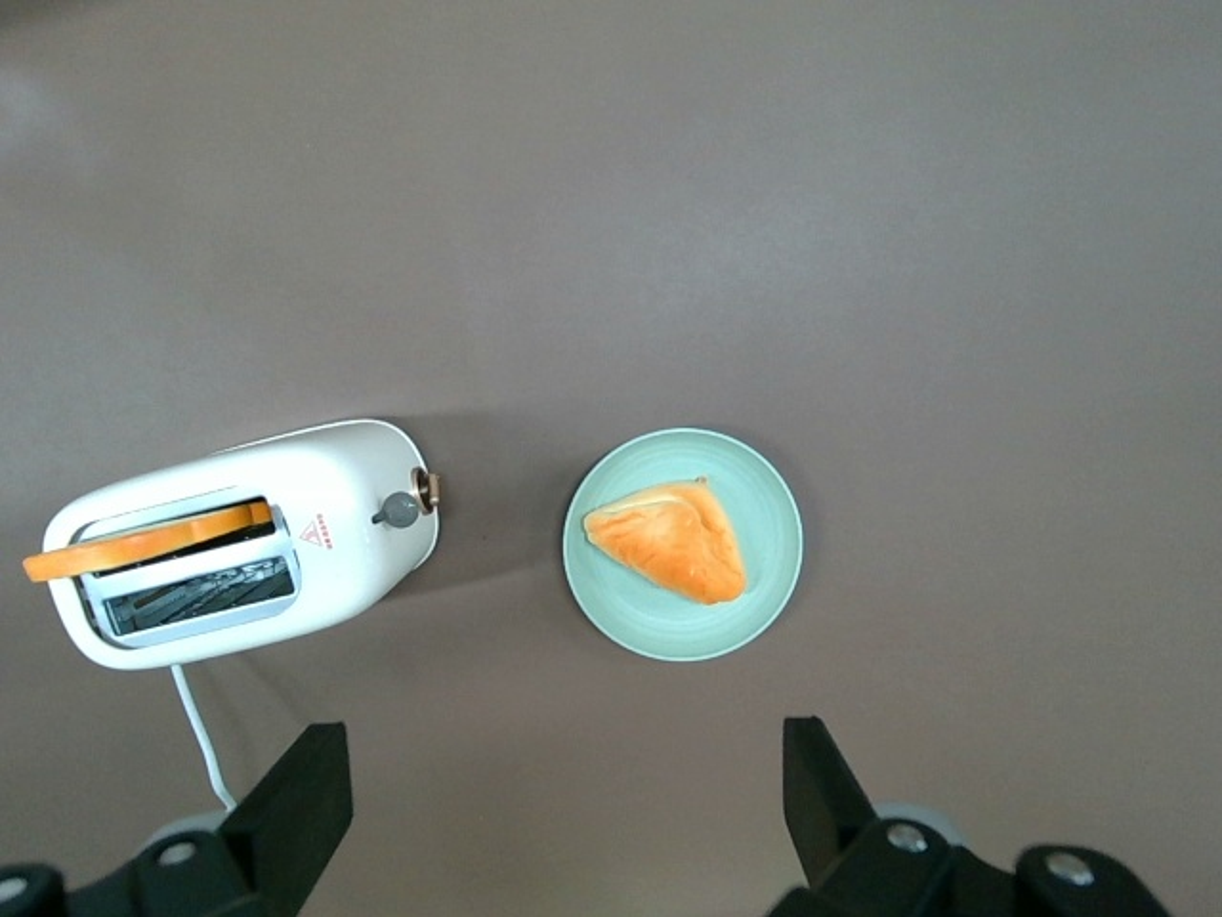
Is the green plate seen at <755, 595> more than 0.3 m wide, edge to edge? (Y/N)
N.
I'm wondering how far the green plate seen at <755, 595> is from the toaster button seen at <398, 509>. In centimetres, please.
Around 31.0 cm.
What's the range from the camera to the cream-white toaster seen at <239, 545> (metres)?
Around 0.483 m.
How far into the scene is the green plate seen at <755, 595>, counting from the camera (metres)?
Around 0.630 m.
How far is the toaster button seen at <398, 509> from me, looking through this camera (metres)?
Around 0.486 m.
